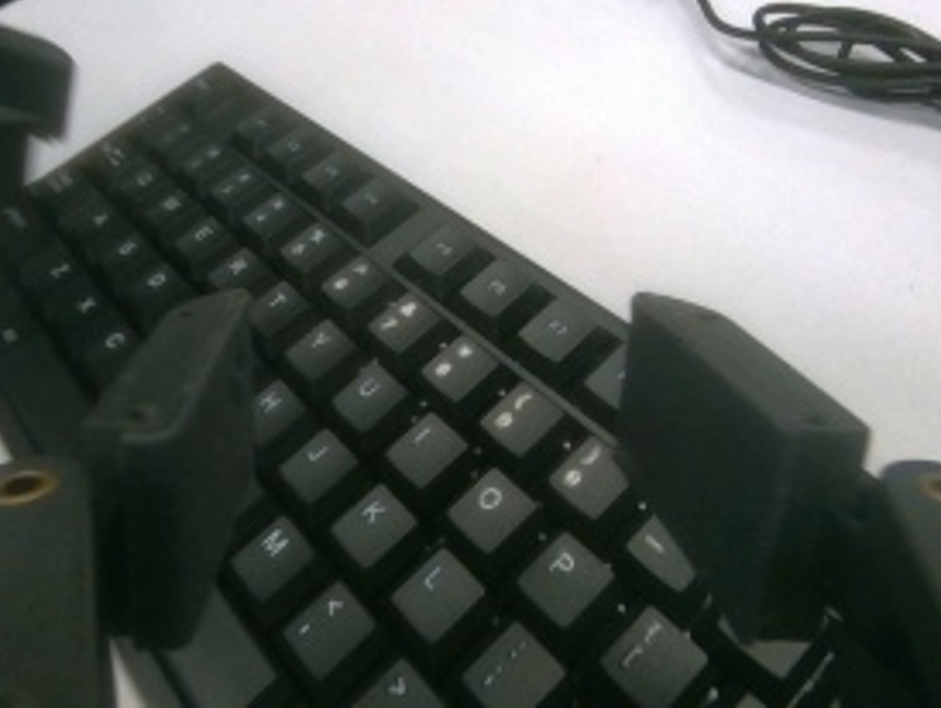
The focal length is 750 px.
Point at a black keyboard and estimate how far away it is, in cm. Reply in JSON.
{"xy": [458, 572], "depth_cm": 14.1}
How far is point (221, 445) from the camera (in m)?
0.077
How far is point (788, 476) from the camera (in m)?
0.069
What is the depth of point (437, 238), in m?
0.194
